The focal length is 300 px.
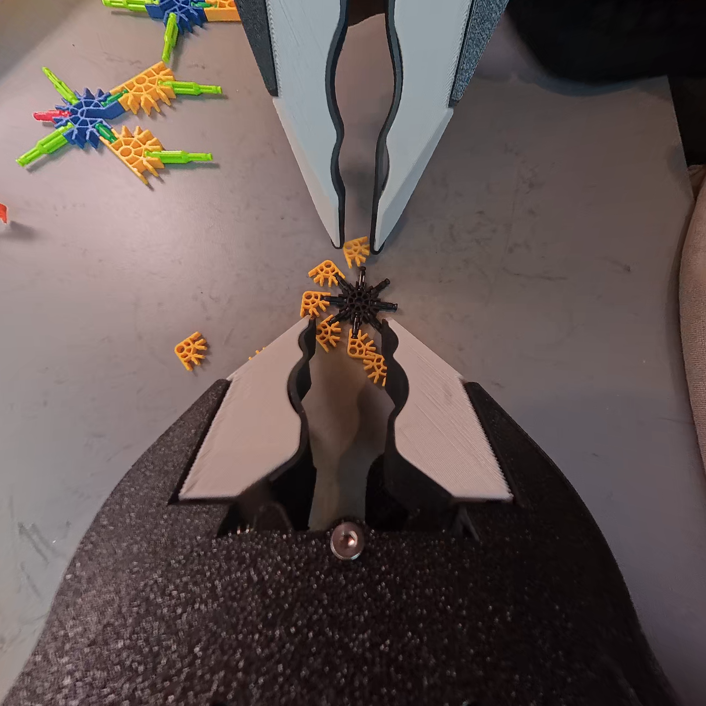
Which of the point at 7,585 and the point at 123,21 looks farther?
the point at 123,21

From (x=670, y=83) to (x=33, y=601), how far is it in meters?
0.469

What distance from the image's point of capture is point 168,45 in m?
0.189

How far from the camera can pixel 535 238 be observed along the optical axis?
0.567 ft

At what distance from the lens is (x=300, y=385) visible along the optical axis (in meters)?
0.102

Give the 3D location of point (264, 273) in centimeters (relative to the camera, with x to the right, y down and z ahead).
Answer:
(-4.9, -4.4, 16.3)

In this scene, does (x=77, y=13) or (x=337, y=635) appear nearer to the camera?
(x=337, y=635)

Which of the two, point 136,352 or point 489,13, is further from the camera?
point 136,352

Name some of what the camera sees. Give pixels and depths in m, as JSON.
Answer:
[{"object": "table", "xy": [588, 268], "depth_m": 0.169}, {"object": "grey tabletop", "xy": [535, 268], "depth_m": 0.169}, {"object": "black star-shaped hub", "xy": [359, 302], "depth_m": 0.160}]

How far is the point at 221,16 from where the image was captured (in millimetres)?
199

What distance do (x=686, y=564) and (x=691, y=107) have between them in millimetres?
287

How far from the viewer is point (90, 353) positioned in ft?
0.492

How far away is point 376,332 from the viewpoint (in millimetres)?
158

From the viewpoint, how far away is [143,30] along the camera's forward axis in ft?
0.651

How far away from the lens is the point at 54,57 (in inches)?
7.51

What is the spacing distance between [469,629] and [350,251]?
15.4cm

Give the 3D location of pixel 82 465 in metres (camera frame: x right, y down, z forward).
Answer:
(-0.126, 0.052, 0.138)

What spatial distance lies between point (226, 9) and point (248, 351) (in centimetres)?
23.2
